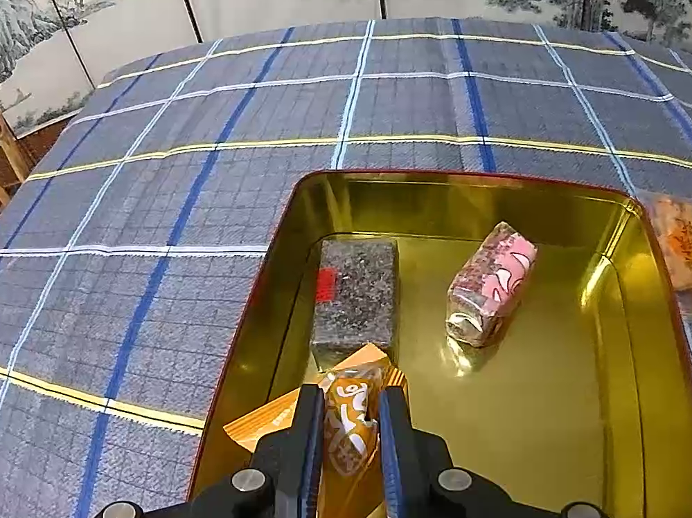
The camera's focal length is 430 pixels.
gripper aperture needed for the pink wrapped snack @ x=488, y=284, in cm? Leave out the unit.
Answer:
2.8
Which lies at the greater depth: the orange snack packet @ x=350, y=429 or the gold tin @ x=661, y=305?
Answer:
gold tin
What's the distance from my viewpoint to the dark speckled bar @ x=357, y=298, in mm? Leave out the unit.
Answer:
187
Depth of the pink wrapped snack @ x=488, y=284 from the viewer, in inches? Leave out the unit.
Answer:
6.9
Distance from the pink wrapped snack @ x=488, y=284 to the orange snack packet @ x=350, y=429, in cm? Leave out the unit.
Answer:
9.5
